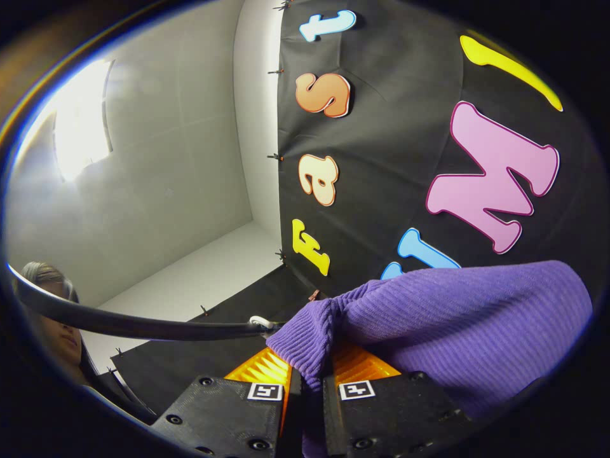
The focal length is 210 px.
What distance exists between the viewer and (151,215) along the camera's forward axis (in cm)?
169.5

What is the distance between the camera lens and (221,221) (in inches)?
94.76

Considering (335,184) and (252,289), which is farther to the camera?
(252,289)

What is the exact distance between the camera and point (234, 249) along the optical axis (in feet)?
7.63

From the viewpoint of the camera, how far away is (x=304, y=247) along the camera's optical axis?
3.613 feet

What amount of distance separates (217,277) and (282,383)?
2.24 metres

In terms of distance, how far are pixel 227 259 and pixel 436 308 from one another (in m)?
2.36

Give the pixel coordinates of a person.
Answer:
(69, 343)

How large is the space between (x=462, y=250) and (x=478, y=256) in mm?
51

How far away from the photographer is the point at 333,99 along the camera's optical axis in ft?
1.78

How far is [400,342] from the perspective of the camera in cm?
9.1

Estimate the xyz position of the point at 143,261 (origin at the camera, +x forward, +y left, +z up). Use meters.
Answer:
(1.829, 1.906, -0.414)

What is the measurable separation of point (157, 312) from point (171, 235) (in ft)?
3.35

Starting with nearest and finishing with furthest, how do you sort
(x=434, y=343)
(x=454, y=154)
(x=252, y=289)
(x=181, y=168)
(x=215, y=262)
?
(x=434, y=343), (x=454, y=154), (x=252, y=289), (x=181, y=168), (x=215, y=262)

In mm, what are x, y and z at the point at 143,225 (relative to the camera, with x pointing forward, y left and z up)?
(1666, 1717, 55)

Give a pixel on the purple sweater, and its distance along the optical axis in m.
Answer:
(459,324), 0.073 m

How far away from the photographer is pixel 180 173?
174.0cm

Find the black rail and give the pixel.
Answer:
[141,324]

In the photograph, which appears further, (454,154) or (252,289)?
(252,289)

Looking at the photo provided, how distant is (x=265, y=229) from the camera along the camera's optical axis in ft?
8.09
